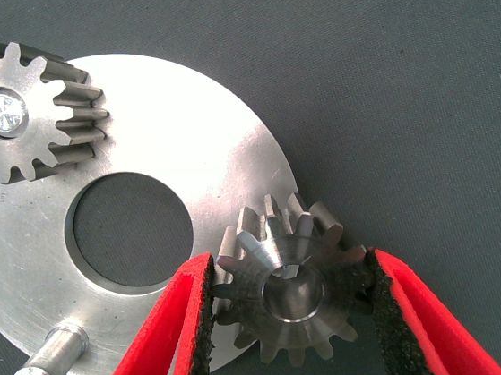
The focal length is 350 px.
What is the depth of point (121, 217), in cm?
13.9
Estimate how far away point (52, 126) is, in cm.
9.9
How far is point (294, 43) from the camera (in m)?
0.131
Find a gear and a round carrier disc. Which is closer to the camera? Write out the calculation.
Gear: pixel (32, 117), depth ≈ 9.9 cm
Round carrier disc: pixel (177, 129), depth ≈ 12.7 cm
Comparison: 9.9 < 12.7
Answer: gear
